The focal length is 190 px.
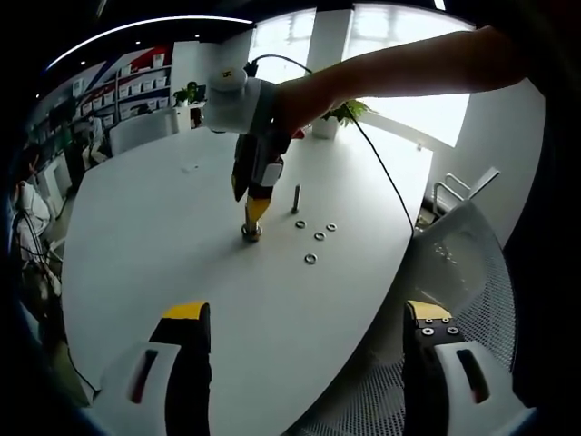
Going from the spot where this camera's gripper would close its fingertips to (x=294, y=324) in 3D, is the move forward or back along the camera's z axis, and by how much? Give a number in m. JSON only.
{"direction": "forward", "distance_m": 0.095}

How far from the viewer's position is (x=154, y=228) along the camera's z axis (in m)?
0.292

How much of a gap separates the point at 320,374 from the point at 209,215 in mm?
324

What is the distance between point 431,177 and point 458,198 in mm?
995

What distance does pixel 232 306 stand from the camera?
216 millimetres

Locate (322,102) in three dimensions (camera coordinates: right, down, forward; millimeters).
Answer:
(24, -132, 181)

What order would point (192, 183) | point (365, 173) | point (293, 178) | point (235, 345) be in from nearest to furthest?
point (235, 345)
point (192, 183)
point (293, 178)
point (365, 173)

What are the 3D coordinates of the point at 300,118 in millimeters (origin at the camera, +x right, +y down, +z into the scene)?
(0, -115, 191)

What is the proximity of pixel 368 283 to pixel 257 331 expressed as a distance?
6.86 inches

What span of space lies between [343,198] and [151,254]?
1.400ft

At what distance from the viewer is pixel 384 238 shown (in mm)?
360

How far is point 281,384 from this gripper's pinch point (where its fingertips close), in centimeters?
12.1

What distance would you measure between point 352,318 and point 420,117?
2349 mm

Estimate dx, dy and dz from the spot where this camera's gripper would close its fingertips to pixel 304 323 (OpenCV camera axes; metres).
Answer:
(0.001, 0.066, 0.097)

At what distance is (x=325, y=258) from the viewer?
30.3cm

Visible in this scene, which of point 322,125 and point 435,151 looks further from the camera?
point 435,151

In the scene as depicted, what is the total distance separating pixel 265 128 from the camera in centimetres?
18.4

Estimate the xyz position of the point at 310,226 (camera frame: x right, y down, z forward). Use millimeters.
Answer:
(18, 8, 359)

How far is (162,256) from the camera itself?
24.9 cm

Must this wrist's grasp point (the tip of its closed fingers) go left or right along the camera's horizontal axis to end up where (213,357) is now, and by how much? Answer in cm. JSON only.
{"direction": "left", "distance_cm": 10.1}

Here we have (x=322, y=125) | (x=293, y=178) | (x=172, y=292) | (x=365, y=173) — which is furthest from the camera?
(x=322, y=125)

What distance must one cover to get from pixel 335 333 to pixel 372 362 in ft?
0.207

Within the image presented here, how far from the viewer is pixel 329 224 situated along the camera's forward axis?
369 millimetres

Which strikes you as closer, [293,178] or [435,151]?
[293,178]

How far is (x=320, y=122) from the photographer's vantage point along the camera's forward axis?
2.768ft

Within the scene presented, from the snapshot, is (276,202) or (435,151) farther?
(435,151)

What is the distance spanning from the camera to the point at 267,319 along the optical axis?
0.211 m
